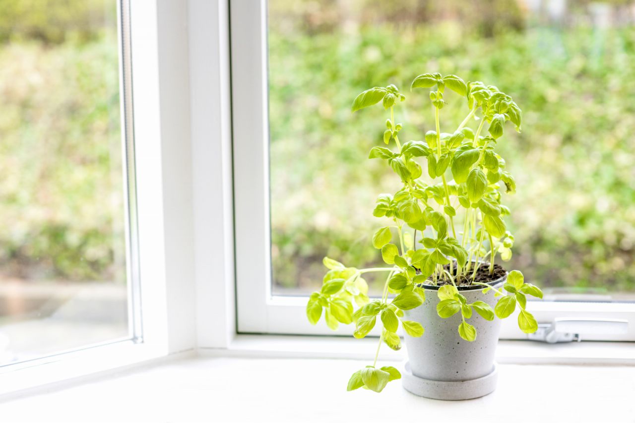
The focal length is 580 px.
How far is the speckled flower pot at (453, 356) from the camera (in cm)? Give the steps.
Edges: (460, 287), (460, 400)
Actual size ≈ 19.6 cm
Size in the image = 400 − 287 = 113 px
Distance = focal length × actual size ÷ size in the image = 580 × 19.6 ÷ 113 = 100.6 cm
